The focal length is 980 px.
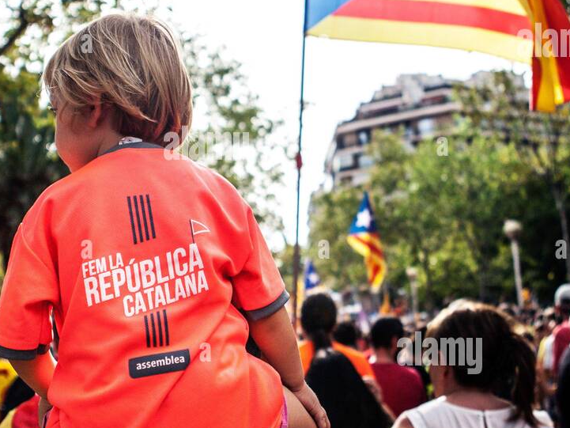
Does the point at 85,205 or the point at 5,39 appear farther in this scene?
the point at 5,39

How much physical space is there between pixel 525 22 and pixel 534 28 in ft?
0.24

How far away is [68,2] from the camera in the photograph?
1313 cm

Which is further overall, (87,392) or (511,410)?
(511,410)

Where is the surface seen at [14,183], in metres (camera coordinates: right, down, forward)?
(-7.28, -0.82, 25.86)

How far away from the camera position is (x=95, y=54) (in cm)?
195

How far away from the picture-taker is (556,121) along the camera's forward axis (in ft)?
102

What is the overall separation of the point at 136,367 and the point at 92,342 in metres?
0.10

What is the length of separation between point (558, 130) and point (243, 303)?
32.1 m

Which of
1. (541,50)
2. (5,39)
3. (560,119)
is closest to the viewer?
(541,50)

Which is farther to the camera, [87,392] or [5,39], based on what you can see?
[5,39]

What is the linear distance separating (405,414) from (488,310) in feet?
1.71

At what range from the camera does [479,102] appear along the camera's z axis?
28.2 meters

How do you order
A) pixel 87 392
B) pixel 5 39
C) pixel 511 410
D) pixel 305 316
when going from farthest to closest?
pixel 5 39
pixel 305 316
pixel 511 410
pixel 87 392

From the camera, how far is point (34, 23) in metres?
13.4

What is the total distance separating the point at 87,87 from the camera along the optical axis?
1.92m

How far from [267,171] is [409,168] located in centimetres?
3702

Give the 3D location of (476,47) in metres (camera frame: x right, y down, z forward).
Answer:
(1.32, -1.15, 6.86)

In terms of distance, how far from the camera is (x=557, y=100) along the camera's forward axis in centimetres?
708

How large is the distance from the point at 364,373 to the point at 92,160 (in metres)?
4.73

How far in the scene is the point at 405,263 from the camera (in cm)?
6484

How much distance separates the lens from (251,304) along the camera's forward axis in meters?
1.92

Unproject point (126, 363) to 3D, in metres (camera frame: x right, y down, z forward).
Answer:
(-0.28, 0.27, 1.73)
